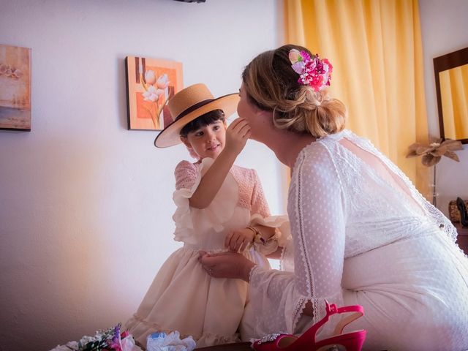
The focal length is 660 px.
Prompt: What is the depth value of the decorative flower ornament at <436, 151>? Reply in plain English.
Response: It's about 2.78 meters away.

Prompt: Of the little girl and the flower hair accessory, which sits deeper in the scene? Reply in plain English.
Response: That's the little girl.

Prompt: What is the true 3D distance from the straw hat at <192, 110> to the decorative flower ornament at <436, 151>? Reply in plain English.
Response: Roughly 1.26 meters in a straight line.

Prompt: How far from the camera would you say the spot at <32, 79> is? Reply in plain English.
Response: About 2.09 meters.

Prompt: Would you say the straw hat sits under 4.8 meters away from the camera?
Response: Yep.

Prompt: Checking: how far is the spot at <73, 208> from my camera right now? Reply in plain English.
Response: Roughly 2.15 meters.

